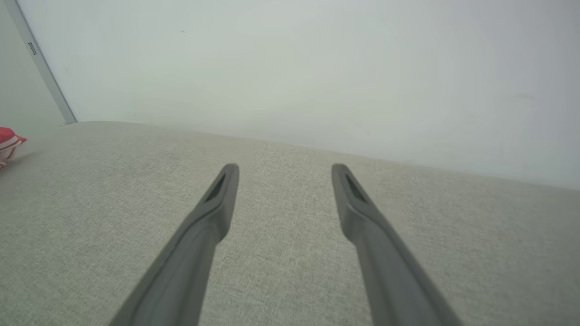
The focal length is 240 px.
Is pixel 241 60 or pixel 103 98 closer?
pixel 241 60

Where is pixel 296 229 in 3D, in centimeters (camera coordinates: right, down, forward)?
(0.6, 6.3, 22.5)

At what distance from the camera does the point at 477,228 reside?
22.7 centimetres

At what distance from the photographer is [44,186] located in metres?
0.285

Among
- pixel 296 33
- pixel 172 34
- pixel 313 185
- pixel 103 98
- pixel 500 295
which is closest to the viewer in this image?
pixel 500 295

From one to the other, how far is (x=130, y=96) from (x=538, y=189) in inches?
35.34

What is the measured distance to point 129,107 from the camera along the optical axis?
68.9 cm

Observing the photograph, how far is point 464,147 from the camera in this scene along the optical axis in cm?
44.4

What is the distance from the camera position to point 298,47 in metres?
0.444

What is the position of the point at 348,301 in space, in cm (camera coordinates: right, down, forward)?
(4.2, 10.0, 17.0)

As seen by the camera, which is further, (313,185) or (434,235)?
(313,185)

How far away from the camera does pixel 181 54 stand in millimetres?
533

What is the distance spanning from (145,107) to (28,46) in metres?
0.437

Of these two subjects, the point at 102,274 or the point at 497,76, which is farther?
the point at 497,76

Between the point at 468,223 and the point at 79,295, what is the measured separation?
0.349 m

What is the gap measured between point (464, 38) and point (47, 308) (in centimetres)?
58.4

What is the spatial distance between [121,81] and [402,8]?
71.9cm

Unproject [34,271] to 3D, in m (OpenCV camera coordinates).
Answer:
(-0.223, 0.096, 0.187)

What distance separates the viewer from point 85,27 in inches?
22.83

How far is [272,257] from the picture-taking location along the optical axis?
7.86 inches

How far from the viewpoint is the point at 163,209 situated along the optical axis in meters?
0.247

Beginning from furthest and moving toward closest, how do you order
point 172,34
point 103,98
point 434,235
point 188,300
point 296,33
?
point 103,98 > point 172,34 > point 296,33 > point 434,235 > point 188,300

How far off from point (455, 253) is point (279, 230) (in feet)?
0.506
